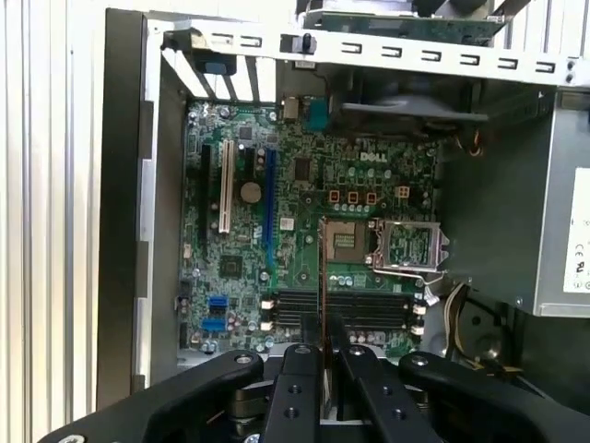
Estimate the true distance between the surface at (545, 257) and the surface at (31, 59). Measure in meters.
0.463 m.
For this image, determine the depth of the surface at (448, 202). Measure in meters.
0.352 m.
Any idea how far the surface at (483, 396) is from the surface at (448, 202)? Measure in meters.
0.284 m.
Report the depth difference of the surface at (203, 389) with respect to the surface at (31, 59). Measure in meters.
-0.247 m.
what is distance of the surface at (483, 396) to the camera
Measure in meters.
0.094 m.
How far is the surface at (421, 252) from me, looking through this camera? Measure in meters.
0.366 m.
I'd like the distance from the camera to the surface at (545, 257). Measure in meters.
0.227 m.
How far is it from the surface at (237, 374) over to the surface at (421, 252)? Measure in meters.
0.298 m.
